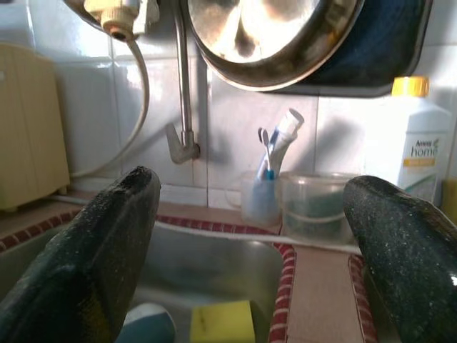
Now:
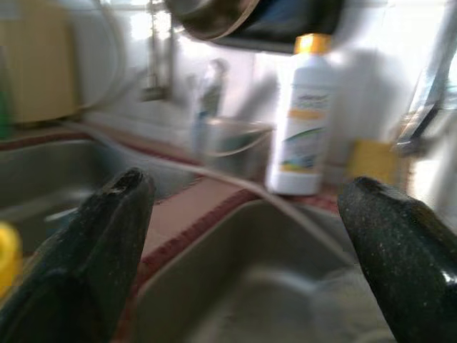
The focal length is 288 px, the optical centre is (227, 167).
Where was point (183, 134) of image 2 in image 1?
[227, 195]
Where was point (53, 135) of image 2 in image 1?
[55, 218]
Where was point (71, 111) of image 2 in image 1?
[67, 182]
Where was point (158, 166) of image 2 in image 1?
[216, 239]
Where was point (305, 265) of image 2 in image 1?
hidden
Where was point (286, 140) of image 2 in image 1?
hidden
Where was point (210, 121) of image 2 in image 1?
[297, 181]
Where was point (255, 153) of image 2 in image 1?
hidden
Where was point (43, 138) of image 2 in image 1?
[43, 224]
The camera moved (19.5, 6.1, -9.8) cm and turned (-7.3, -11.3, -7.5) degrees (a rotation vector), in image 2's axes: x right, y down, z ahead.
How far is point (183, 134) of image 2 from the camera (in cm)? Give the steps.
In image 1: (227, 195)
Lens distortion: small
Corrected for the turn = (227, 195) rotated by (7.3, 11.3, 7.5) degrees = (283, 162)
Disparity in x = 283 - 183 = 100 px
Pixels from centre = 283 - 227 = 56 px
Depth = (focal length * move right - pixels from centre * move ahead) / disparity = (288 * 19.5 - 56 * (-9.8)) / 100 = (5616 - (-548.8)) / 100 = 6164.8 / 100 = 61.6 cm
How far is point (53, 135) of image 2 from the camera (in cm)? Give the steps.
In image 1: (55, 218)
Lens distortion: small
Corrected for the turn = (55, 218) rotated by (7.3, 11.3, 7.5) degrees = (124, 161)
Disparity in x = 124 - 53 = 71 px
Pixels from centre = 124 - 227 = -103 px
Depth = (focal length * move right - pixels from centre * move ahead) / disparity = (288 * 19.5 - (-103) * (-9.8)) / 71 = (5616 - 1009.4) / 71 = 4606.6 / 71 = 64.9 cm
